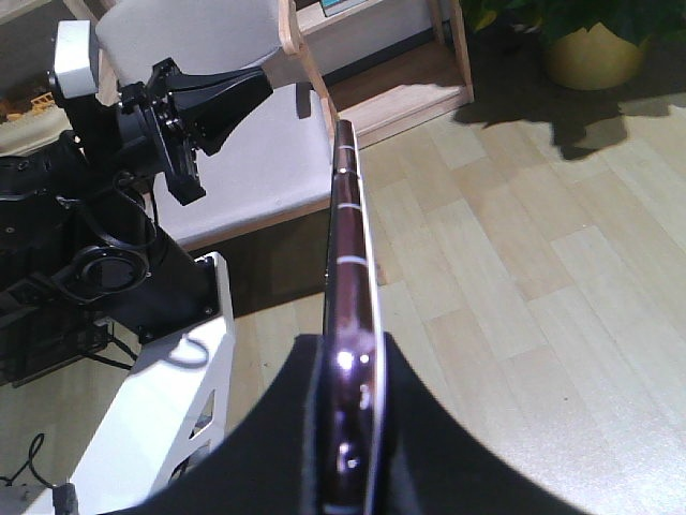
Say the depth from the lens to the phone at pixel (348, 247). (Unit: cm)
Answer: 12.5 cm
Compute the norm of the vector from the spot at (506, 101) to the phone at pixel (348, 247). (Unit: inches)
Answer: 68.7 in
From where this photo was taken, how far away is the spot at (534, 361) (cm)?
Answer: 119.9 cm
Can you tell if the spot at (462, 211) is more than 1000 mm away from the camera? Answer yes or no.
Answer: Yes
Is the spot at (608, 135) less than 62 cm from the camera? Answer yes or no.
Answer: No
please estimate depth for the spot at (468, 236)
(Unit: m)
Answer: 1.457 m
